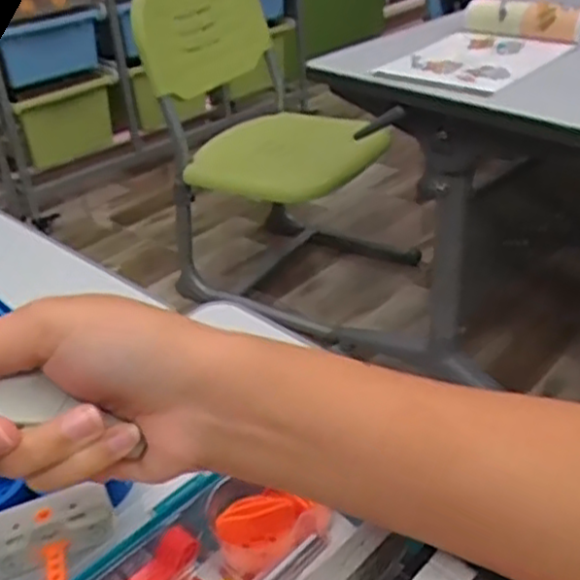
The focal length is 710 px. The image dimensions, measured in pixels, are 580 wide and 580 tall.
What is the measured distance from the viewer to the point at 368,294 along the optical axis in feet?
5.567

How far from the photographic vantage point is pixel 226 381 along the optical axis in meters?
0.265

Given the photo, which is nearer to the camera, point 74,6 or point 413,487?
point 413,487

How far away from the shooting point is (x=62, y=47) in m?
1.680

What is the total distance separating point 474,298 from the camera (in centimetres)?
137.9

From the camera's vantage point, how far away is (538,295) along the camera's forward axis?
4.769 feet

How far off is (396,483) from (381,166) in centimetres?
185.3

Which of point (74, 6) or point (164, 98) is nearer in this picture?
point (164, 98)

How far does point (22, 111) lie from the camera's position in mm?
1705

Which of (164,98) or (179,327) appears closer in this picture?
(179,327)

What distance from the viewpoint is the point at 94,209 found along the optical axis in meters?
2.108

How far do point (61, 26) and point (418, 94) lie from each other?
108.1cm

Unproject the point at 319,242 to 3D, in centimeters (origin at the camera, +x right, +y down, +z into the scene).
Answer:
(7.2, -11.8, 176.4)

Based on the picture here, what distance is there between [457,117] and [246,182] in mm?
654

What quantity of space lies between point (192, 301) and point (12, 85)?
2.138 ft

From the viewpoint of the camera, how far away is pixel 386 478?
276 millimetres

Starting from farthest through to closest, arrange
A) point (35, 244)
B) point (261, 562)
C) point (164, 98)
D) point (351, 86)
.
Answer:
point (164, 98) > point (351, 86) > point (35, 244) > point (261, 562)

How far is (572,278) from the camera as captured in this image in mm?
1430

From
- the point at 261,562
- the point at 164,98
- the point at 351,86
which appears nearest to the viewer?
the point at 261,562

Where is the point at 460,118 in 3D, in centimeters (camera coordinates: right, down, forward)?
(20.6, -20.9, 86.0)

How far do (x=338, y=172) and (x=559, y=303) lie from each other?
0.533 m

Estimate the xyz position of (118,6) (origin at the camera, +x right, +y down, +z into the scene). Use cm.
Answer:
(-40.8, -67.4, 168.2)

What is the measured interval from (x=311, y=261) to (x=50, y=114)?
2.470 ft
